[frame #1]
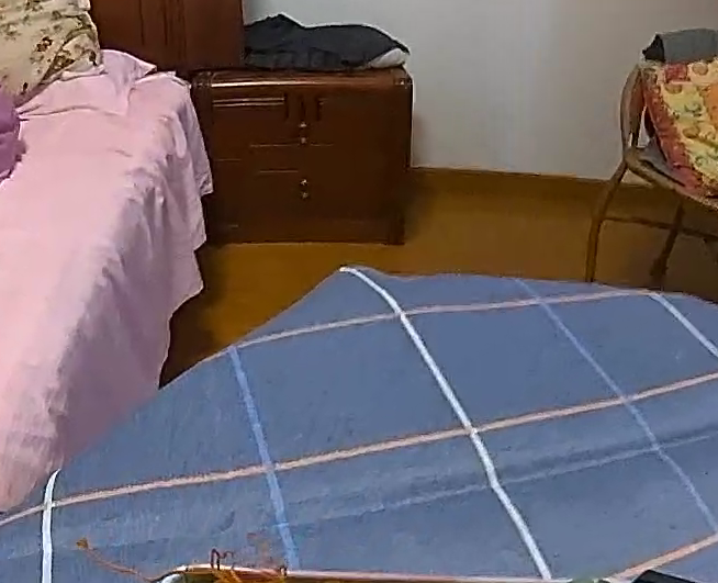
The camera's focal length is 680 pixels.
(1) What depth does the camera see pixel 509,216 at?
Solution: About 207cm
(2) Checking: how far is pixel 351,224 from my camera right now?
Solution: About 179cm
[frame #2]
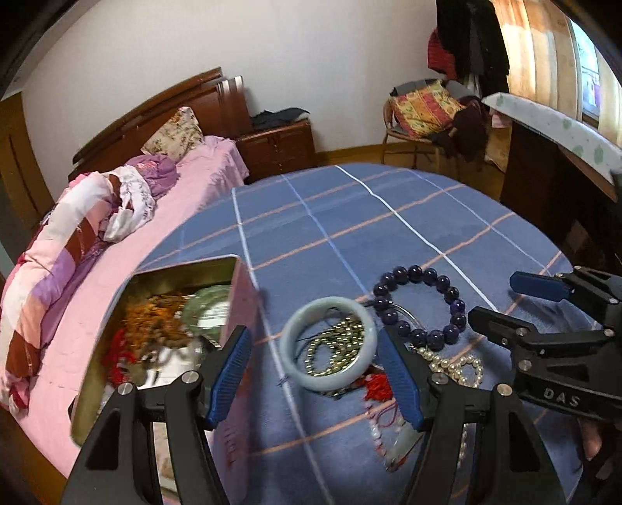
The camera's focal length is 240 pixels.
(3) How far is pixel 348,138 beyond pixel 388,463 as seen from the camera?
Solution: About 182cm
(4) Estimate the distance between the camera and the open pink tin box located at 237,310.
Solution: About 17cm
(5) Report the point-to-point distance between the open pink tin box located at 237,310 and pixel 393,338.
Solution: About 11cm
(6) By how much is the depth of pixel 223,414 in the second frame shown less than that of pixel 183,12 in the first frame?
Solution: 153cm
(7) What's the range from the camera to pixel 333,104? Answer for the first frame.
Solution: About 164cm
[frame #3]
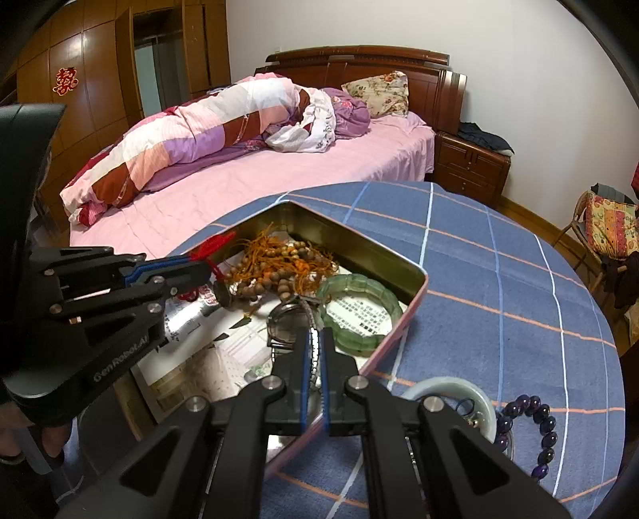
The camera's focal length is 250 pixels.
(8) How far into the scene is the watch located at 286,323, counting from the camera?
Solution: About 14cm
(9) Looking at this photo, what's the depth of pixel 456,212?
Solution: About 28cm
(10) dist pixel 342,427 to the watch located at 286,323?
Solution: About 8cm
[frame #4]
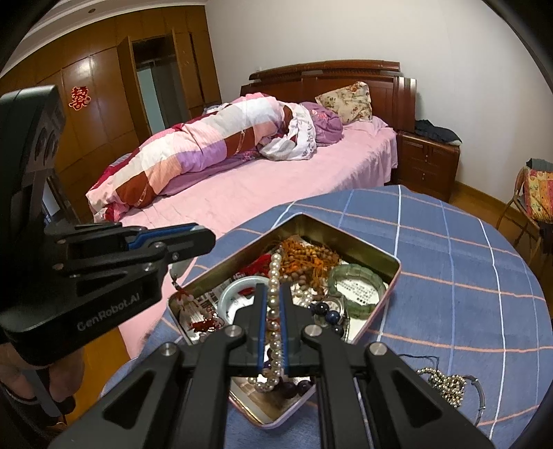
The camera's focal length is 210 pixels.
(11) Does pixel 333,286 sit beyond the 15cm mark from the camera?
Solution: Yep
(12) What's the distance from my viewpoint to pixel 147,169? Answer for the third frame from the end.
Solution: About 91cm
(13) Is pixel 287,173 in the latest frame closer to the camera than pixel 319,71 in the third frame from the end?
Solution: Yep
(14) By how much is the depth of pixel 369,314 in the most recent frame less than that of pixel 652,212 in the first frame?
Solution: 171cm
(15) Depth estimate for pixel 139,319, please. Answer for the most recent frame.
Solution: About 38cm
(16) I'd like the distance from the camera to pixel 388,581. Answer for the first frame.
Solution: About 18cm
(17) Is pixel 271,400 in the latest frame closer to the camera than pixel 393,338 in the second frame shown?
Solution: Nope
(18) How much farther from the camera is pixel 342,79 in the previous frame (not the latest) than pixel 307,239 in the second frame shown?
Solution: 121cm
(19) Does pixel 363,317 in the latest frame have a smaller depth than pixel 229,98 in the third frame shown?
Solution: Yep
